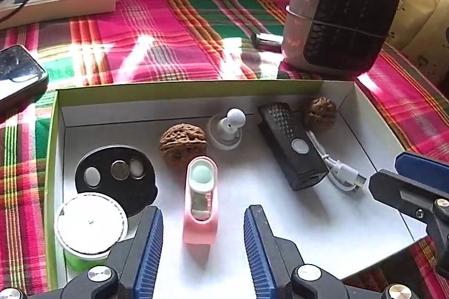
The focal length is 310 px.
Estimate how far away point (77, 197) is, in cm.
13.4
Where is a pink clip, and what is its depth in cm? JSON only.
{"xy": [200, 219], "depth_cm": 15.5}
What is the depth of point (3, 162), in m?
0.17
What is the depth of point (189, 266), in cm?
15.6
